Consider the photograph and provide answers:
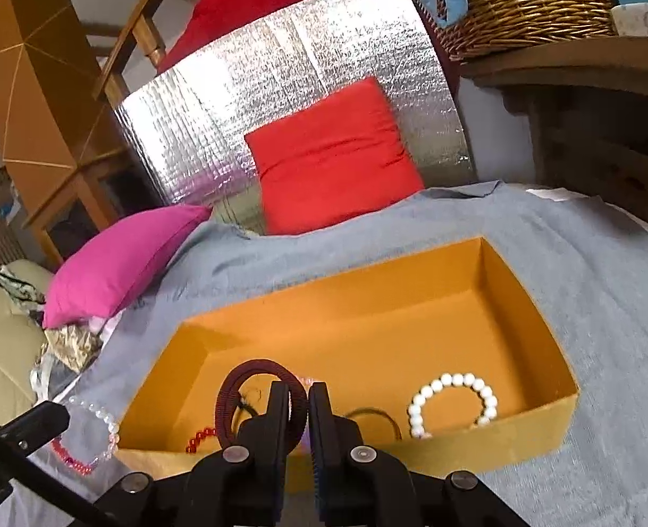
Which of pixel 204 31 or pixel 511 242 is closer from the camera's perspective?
pixel 511 242

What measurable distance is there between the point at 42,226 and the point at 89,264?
2.123 ft

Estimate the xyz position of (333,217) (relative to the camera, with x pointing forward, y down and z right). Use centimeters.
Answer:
(74.8, -10.5, 2.3)

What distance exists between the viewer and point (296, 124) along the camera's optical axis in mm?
846

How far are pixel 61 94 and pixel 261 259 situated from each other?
37.83 inches

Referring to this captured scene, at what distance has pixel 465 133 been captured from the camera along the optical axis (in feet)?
2.818

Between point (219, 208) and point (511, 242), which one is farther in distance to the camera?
point (219, 208)

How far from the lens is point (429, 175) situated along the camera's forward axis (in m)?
0.928

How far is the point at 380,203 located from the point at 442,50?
0.490m

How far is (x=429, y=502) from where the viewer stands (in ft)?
0.198

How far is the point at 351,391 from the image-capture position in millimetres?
267

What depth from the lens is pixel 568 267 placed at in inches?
11.13

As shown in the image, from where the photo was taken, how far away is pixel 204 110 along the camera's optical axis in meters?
0.886

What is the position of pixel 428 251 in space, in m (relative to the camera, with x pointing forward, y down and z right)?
(0.310, -0.014, 0.102)

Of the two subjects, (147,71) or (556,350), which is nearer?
(556,350)

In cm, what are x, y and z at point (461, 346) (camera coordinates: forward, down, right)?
(26.5, 7.0, 12.3)

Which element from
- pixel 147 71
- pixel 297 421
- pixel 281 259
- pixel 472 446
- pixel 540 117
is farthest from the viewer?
pixel 147 71

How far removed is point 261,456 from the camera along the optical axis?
0.075 m

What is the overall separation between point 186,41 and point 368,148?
666 mm

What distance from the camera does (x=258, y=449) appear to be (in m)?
0.079

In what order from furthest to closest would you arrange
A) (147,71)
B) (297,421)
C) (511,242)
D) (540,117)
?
(147,71)
(540,117)
(511,242)
(297,421)

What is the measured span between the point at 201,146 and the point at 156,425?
0.888m

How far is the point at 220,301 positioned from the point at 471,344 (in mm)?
417
